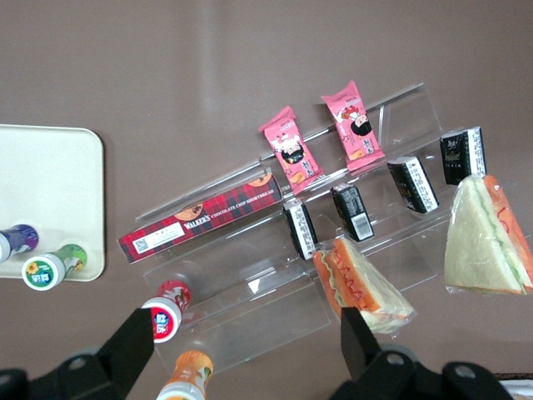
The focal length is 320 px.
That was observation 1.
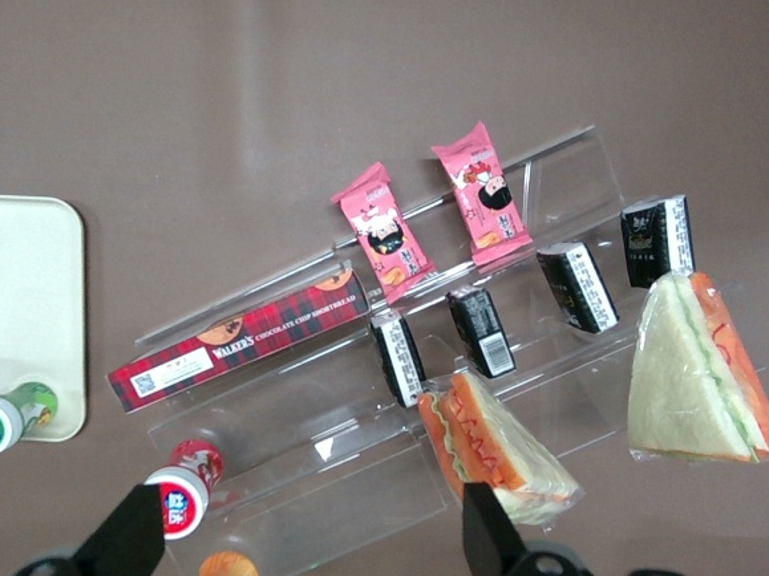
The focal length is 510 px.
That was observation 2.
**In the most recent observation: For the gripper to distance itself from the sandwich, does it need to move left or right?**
left

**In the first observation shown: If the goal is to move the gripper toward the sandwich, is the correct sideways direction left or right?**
right

